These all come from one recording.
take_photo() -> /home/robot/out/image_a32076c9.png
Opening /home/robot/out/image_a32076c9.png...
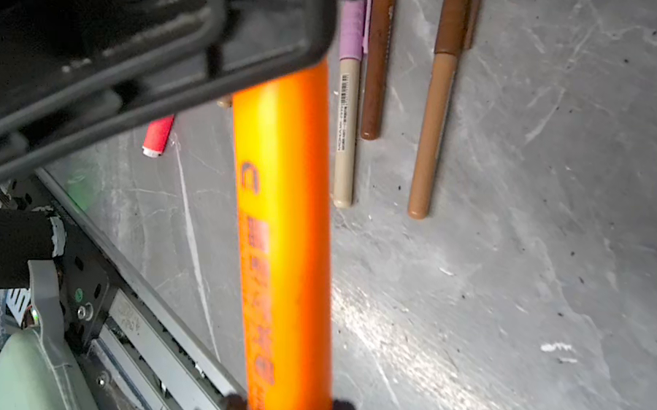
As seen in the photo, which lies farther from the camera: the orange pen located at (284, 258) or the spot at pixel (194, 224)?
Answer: The spot at pixel (194, 224)
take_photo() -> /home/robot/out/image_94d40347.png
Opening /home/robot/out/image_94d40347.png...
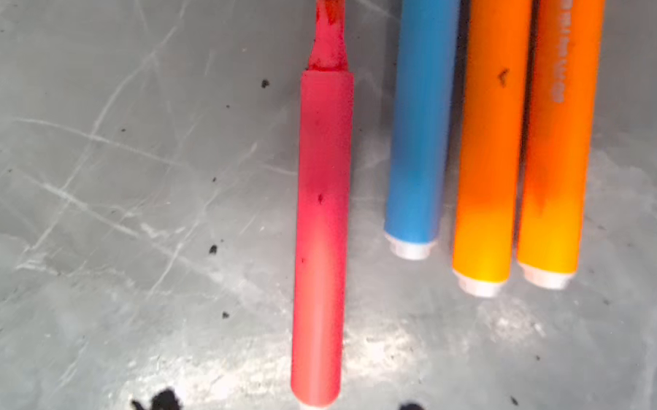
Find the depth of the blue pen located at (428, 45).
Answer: About 13.0 centimeters
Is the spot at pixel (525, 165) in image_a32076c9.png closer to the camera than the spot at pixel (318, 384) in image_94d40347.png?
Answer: No
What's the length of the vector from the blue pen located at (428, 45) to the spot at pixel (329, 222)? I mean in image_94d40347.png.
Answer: About 5.2 centimeters
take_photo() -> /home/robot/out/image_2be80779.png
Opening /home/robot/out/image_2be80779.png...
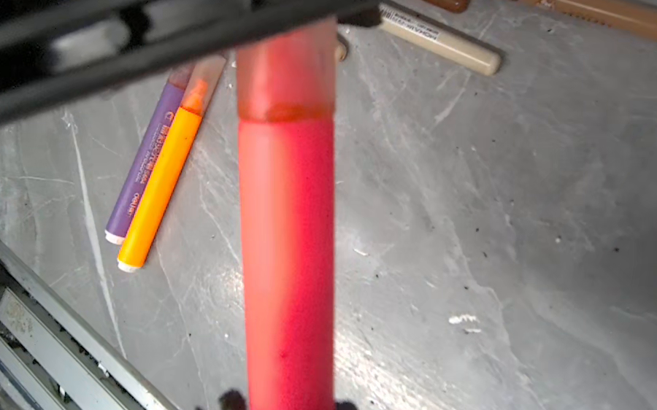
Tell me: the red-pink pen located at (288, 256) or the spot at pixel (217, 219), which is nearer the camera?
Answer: The red-pink pen located at (288, 256)
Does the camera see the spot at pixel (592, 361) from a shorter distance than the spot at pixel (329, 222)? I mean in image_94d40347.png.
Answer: No
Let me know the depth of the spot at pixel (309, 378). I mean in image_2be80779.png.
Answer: About 8.0 centimeters
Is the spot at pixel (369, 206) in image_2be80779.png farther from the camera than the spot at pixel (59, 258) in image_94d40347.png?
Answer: Yes
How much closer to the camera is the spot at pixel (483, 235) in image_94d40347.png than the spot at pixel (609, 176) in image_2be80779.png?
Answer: 7.7 centimeters
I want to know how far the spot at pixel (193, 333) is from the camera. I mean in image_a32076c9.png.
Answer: About 34.1 centimeters
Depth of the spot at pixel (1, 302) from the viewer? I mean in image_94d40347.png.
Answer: About 16.4 centimeters
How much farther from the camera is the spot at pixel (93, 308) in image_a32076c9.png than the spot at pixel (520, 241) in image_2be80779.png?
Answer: 15.6 centimeters
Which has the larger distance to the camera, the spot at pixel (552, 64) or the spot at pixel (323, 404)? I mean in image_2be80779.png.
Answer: The spot at pixel (552, 64)
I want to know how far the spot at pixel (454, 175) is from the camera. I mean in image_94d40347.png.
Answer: About 14.9 centimeters
